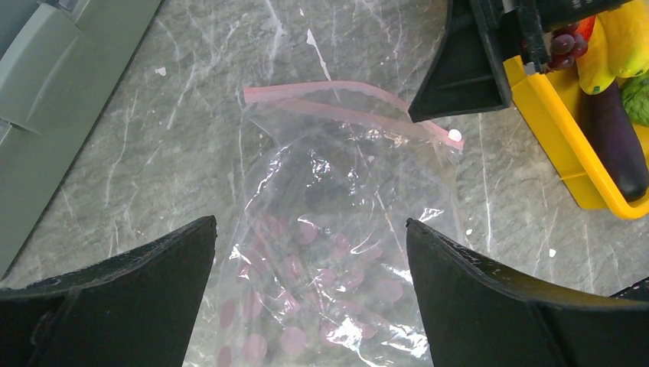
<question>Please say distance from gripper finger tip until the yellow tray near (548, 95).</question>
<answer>34.1 centimeters away.</answer>
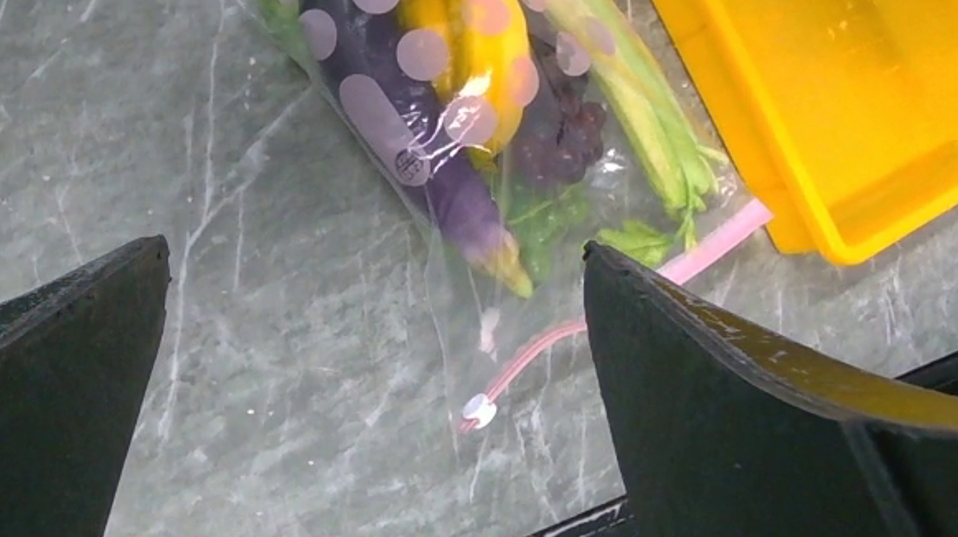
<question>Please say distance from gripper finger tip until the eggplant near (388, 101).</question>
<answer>21.1 centimeters away.</answer>
